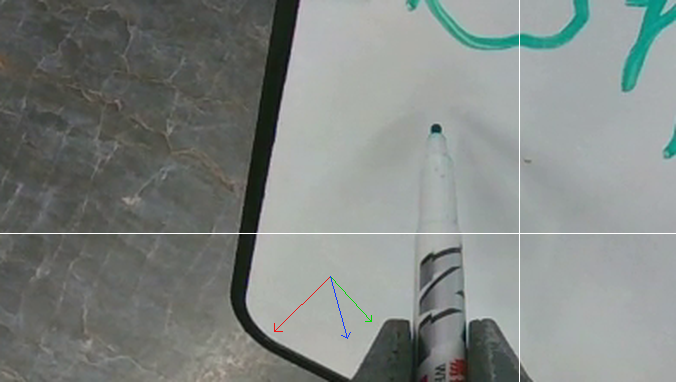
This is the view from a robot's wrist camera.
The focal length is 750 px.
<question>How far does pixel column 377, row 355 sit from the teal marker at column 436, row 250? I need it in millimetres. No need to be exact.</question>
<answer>roughly 35 mm</answer>
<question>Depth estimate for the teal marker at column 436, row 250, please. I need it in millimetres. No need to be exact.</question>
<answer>The camera is 146 mm from the teal marker at column 436, row 250.</answer>
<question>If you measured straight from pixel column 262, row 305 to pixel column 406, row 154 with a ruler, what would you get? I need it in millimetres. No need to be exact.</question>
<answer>Looks like 84 mm.</answer>
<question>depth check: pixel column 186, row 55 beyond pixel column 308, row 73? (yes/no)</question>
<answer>yes</answer>
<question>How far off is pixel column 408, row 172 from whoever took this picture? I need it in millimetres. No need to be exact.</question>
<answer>The depth is 203 mm.</answer>
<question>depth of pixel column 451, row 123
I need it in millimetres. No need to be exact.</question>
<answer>Somewhere near 191 mm.</answer>
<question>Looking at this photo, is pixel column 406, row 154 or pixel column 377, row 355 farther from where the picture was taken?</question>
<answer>I think pixel column 406, row 154.</answer>
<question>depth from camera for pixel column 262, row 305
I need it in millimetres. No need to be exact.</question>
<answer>254 mm from the camera.</answer>
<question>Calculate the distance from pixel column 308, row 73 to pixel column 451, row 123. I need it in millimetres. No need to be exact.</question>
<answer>Just about 41 mm.</answer>
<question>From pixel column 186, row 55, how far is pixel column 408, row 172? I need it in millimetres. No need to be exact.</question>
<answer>Just about 157 mm.</answer>
